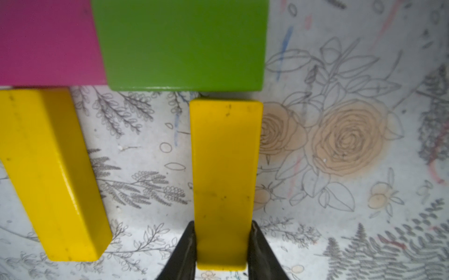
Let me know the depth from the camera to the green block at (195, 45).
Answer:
2.3 inches
